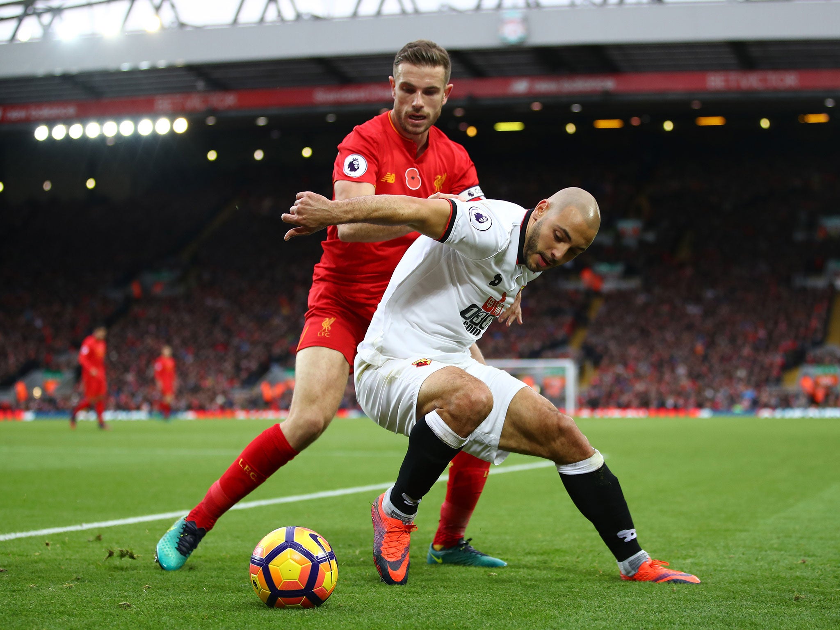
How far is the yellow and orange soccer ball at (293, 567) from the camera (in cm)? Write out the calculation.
Endpoints: (248, 567), (337, 567)
True size: about 30.6 cm
Size in the image = 337 - 248 = 89 px
Focal length: about 890 px
Distance = focal length * true size / size in the image = 890 * 30.6 / 89 = 306.0 cm
